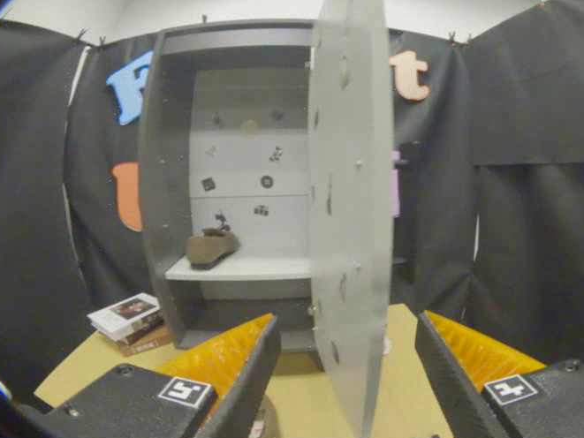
Prompt: Does the gap between the lens and the spot at (259, 198) exceed 200 mm? Return a boolean.
Response: True

Prompt: Range to the spot at (229, 199)? [mm]
Response: 337 mm.

Prompt: Measure the straight-line distance from the spot at (229, 199) to the spot at (140, 64). [mm]
Response: 934 mm.

Prompt: Give me the depth of the spot at (122, 94). [mm]
Response: 824 mm.

Prompt: Tell me the distance between the camera and the spot at (132, 275). [mm]
Response: 857 mm.

Prompt: how far the spot at (259, 198) from the spot at (132, 275)
[mm]
Response: 766 mm.

Prompt: 2000 mm — is the spot at (113, 300) closer than that to the camera? Return a boolean.
Response: True

